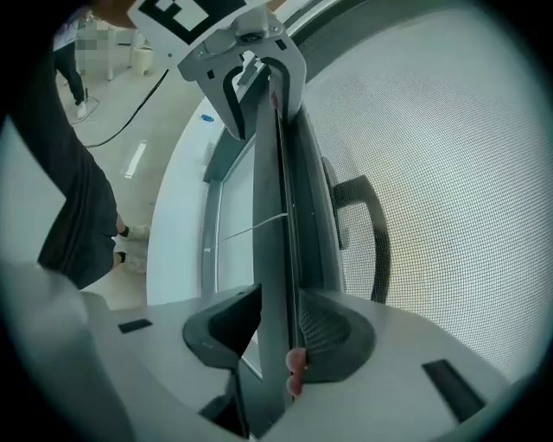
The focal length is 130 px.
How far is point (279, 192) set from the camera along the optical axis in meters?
0.132

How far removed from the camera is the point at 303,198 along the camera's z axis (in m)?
0.124

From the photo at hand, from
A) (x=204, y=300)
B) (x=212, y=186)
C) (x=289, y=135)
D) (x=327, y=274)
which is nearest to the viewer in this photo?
(x=204, y=300)

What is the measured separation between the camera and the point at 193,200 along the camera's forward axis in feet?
2.045

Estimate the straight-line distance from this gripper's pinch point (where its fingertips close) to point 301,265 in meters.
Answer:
0.032

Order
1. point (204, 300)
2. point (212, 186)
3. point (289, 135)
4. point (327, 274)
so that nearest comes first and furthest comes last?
point (204, 300) < point (327, 274) < point (289, 135) < point (212, 186)

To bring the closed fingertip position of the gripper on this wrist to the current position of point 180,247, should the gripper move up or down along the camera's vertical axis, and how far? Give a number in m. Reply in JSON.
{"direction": "down", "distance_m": 0.075}

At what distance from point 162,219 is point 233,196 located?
0.387 meters

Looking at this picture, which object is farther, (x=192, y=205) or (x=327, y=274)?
(x=192, y=205)

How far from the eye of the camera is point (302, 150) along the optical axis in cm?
13.1

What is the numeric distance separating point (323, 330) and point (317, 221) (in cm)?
8.4

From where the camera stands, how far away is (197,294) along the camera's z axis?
51.7 cm

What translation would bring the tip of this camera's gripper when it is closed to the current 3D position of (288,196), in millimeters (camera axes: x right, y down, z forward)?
(16, -78, 23)

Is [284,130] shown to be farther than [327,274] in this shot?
Yes

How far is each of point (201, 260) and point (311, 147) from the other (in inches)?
26.08

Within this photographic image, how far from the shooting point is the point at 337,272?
0.097 m

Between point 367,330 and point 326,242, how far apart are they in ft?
0.235

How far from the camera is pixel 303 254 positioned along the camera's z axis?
0.379ft

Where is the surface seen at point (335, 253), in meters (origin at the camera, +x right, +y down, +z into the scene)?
(0.047, 0.027, 0.101)

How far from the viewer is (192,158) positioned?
2.153ft

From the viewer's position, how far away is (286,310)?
10.5cm

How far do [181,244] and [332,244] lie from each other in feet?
2.285

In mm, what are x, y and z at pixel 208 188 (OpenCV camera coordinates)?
(-385, -180, 657)

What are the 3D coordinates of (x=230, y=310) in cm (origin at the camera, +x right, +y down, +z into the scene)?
(-2.9, 5.3, 6.6)

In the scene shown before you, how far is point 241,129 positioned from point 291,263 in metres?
0.168

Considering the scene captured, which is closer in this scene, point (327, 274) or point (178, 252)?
point (327, 274)

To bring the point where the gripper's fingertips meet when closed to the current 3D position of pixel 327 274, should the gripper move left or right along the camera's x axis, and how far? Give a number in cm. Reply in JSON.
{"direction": "right", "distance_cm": 4.8}
